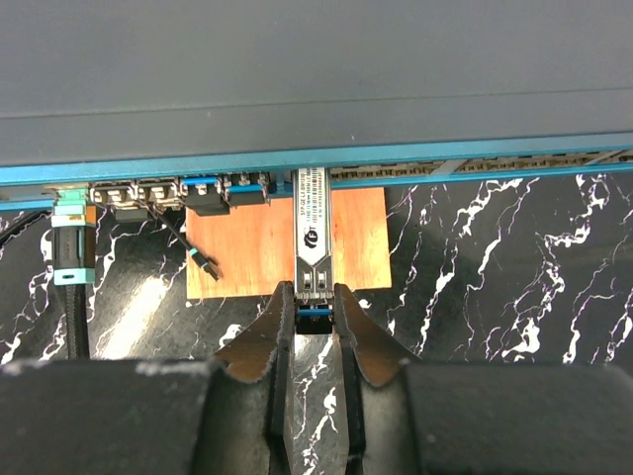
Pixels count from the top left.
Prompt: Guess how far the spot at pixel (x=45, y=21) is from the lens. No need to be exact.
Response: 5 in

Prompt: I'm wondering how far the spot at pixel (x=597, y=124) is from the spot at pixel (x=77, y=259). No need to be exact.
Response: 7 in

Prompt: How far is the spot at pixel (x=349, y=17) from the spot at pixel (x=45, y=21)? No need to be exact.
Response: 4 in

Prompt: The spot at pixel (x=149, y=79) from the spot at pixel (x=538, y=289), distance? No need to be exact.
Response: 19 in

Prompt: In this picture, how far from the camera is the spot at pixel (x=538, y=289)? No need to be exact.
Response: 18 in

Prompt: What's the depth to the spot at pixel (x=77, y=259)? No need to be exact.
Response: 5 in

Prompt: What's the distance from my viewpoint to the spot at pixel (x=286, y=100)? No need to be exact.
Response: 5 in

